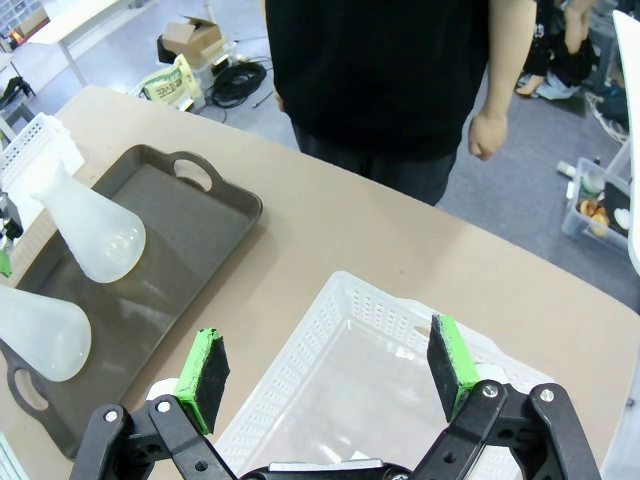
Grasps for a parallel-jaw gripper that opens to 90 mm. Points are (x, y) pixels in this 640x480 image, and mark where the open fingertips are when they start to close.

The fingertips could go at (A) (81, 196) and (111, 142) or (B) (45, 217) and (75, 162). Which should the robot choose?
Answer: B

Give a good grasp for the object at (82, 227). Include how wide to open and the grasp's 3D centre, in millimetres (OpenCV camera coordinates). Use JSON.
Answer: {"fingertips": [[40, 220], [74, 160]], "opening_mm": 79, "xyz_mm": [-280, -64, 310]}

